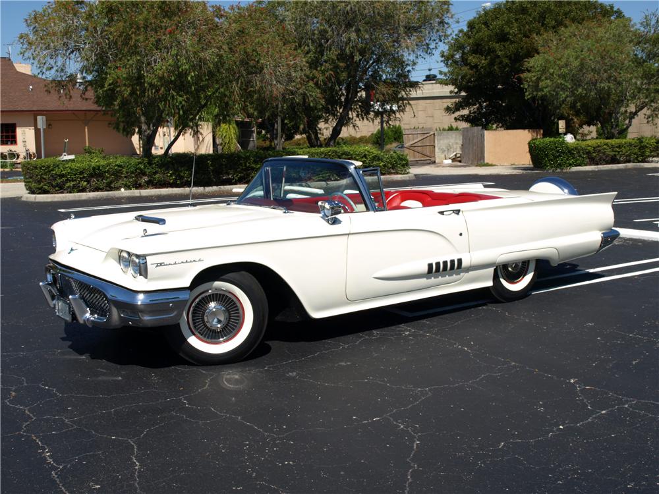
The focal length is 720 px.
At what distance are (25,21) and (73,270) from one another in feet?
59.1

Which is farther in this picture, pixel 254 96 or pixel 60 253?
pixel 254 96

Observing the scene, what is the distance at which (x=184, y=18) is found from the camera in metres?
20.0

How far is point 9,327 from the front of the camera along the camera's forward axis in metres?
6.45

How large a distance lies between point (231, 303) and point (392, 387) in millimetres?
1336

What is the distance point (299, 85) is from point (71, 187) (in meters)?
8.25

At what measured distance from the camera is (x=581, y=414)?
4.44m

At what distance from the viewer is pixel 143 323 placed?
484cm

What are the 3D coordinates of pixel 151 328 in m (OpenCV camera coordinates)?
(-1.46, 0.67, 5.87)

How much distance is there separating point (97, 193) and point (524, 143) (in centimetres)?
2157

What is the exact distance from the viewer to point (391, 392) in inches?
190

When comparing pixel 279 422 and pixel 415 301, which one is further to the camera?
pixel 415 301

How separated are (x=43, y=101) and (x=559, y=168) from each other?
29.7 metres

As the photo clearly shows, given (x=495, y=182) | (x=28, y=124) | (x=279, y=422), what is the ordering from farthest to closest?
(x=28, y=124) > (x=495, y=182) > (x=279, y=422)

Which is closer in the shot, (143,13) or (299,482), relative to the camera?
(299,482)

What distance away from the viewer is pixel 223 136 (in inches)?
1388

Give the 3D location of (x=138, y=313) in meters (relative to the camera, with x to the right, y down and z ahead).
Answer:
(-1.28, 0.45, 4.82)

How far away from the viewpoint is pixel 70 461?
3854 mm

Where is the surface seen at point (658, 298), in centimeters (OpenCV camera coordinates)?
(330, 51, 720)

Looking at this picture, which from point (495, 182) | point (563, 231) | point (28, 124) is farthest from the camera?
point (28, 124)

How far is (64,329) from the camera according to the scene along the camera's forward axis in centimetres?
636

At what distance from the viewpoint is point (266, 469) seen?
12.3ft

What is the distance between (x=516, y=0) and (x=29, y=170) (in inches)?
1013
